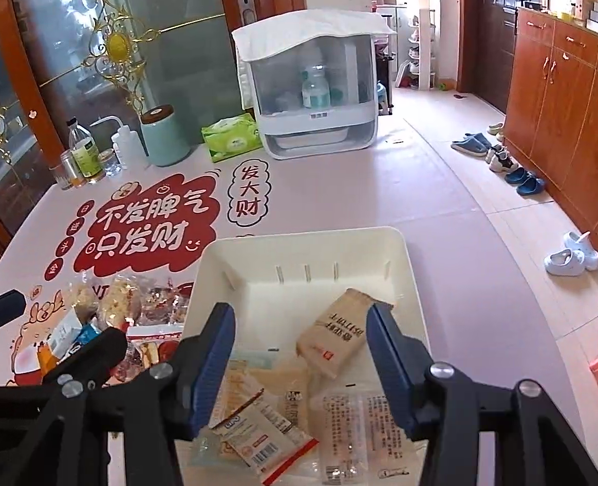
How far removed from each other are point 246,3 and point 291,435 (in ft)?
2.605

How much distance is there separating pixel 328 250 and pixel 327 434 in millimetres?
218

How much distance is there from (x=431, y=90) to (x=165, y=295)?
3.178m

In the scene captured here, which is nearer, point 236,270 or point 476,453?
point 476,453

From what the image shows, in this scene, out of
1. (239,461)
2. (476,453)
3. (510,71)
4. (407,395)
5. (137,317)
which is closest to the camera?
(476,453)

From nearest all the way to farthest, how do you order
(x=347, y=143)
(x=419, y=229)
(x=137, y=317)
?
(x=137, y=317) < (x=419, y=229) < (x=347, y=143)

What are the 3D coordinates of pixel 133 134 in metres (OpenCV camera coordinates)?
(-0.416, -0.268, 0.678)

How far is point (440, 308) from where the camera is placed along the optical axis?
37.2 centimetres

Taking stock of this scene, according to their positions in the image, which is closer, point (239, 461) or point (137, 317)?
point (239, 461)

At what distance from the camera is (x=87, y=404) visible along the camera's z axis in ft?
0.204

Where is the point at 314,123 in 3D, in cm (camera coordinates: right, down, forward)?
(3.0, -23.2, 57.7)

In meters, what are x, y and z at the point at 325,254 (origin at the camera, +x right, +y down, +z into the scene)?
(0.034, 0.015, 0.394)

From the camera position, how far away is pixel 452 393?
0.069 metres

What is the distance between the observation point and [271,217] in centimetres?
53.6

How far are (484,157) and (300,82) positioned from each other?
1.771 meters

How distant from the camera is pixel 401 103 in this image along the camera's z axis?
250.4 cm

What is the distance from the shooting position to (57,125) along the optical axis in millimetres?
692

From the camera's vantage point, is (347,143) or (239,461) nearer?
(239,461)

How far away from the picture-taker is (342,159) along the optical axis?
2.074ft

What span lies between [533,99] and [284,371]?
2045 mm

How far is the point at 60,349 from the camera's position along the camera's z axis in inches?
13.89

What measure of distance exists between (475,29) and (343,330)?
324.0 centimetres

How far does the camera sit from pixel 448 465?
0.049m
